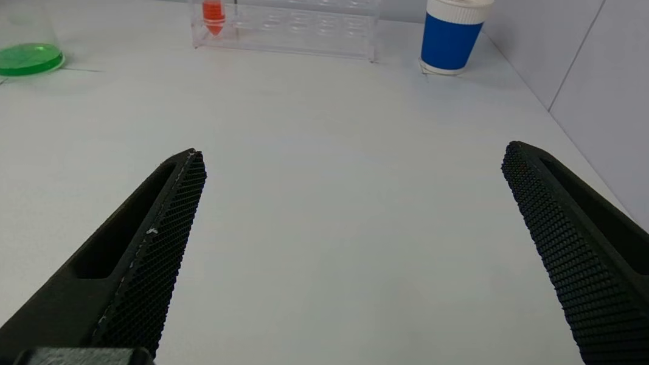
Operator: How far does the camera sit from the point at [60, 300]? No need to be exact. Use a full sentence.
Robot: Measured from the camera, the point at [60, 300] is 7 centimeters away.
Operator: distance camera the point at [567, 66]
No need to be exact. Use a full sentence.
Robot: From the lens, the point at [567, 66] is about 42 centimeters away.
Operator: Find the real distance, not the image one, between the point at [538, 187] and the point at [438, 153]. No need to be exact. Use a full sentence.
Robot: The distance of the point at [538, 187] from the point at [438, 153] is about 27 centimeters.
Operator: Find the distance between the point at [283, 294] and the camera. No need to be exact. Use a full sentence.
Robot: The point at [283, 294] is at a depth of 24 centimeters.
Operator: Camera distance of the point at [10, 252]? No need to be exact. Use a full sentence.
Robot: The point at [10, 252] lies at roughly 25 centimeters from the camera.
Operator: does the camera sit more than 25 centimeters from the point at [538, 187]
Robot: no
